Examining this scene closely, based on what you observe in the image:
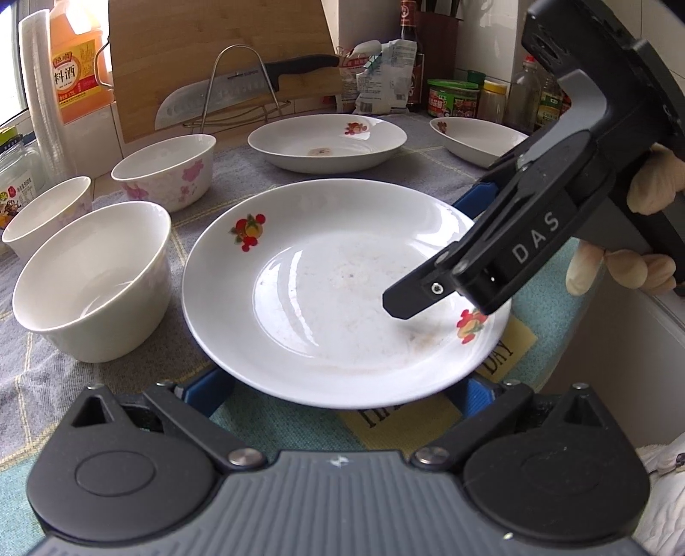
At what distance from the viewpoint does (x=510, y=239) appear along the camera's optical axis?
0.293 ft

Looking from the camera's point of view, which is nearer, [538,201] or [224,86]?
[538,201]

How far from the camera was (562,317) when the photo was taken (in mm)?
174

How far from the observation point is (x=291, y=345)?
15.4cm

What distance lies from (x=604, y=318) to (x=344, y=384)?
1.985 feet

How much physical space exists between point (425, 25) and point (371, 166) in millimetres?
448

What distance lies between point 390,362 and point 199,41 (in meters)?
0.466

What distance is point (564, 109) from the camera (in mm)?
507

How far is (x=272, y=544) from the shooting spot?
37 mm

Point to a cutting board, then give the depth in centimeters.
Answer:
[223,56], 33.5 centimeters

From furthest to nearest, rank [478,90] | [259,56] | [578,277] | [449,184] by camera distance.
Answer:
[478,90] > [259,56] > [449,184] > [578,277]

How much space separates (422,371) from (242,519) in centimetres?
11.0

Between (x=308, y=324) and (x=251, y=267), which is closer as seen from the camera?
(x=308, y=324)

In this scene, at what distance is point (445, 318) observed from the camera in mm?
166

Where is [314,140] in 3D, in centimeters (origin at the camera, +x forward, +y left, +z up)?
(37.4, 3.1, 18.6)

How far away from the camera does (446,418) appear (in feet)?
0.430

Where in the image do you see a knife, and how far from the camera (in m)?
(240, 92), 0.366 m

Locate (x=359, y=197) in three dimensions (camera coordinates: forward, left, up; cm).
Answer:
(23.0, -1.5, 6.7)

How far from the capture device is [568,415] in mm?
68
